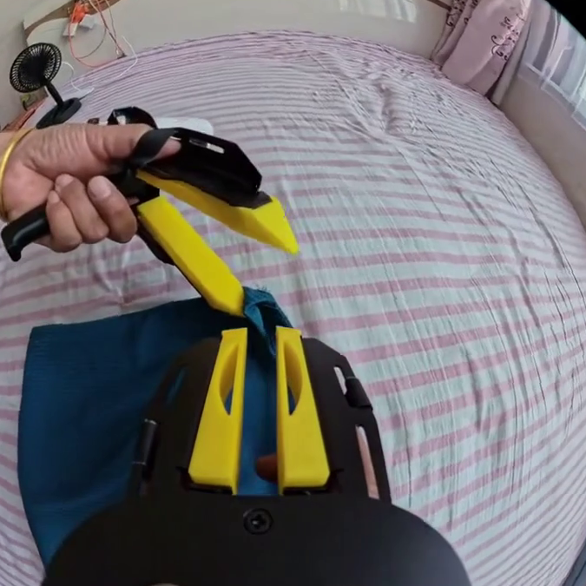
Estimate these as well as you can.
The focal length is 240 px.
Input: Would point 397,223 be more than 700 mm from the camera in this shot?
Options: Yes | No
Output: No
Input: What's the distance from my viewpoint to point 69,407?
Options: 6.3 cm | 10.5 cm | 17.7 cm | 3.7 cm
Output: 17.7 cm
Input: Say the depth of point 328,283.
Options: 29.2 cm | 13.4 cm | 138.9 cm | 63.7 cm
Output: 29.2 cm
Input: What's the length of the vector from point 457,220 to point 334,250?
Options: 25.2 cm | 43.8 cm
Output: 25.2 cm
